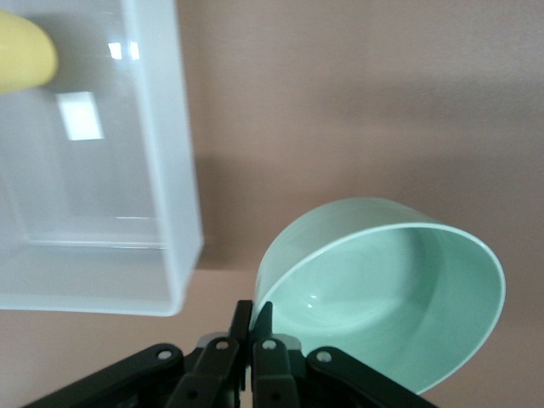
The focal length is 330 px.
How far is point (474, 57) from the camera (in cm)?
27.9
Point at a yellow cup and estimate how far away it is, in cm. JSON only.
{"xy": [22, 52], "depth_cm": 26.6}
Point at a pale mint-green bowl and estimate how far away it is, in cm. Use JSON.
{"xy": [399, 284], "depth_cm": 19.2}
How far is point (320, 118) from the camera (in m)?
0.308
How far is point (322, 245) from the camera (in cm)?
13.0
